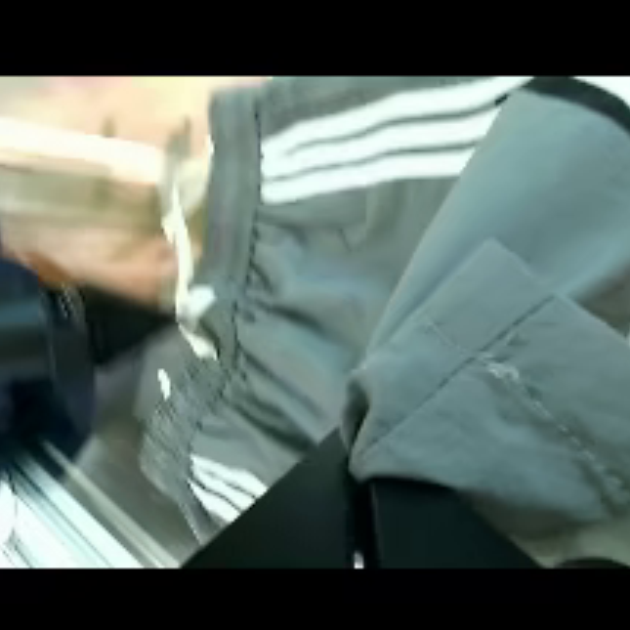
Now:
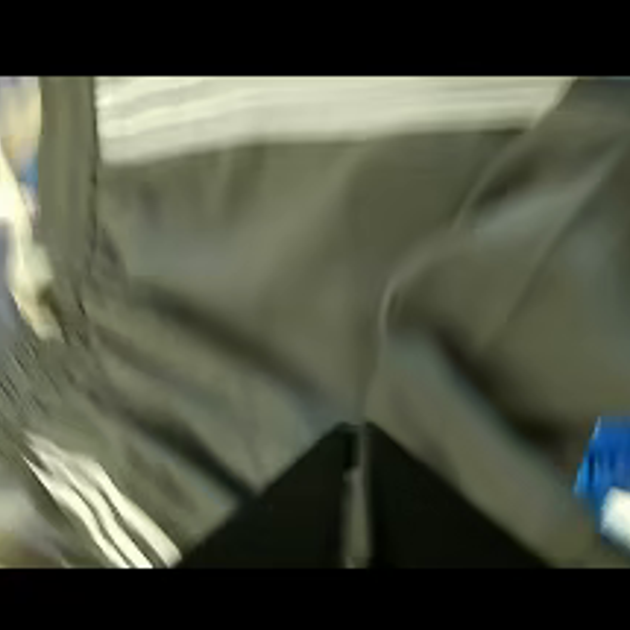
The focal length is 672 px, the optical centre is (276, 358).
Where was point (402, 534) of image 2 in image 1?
on the gripper
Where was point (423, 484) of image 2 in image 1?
on the gripper
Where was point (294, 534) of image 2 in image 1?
on the gripper
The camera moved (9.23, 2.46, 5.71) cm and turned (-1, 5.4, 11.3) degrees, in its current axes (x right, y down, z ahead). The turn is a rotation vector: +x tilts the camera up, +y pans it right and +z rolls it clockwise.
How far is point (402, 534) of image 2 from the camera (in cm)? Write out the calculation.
In image 1: it moves with the camera, so can't triangulate
Depth ≈ 11.2 cm
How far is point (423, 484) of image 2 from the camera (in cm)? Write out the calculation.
In image 1: it moves with the camera, so can't triangulate
Depth ≈ 12.7 cm
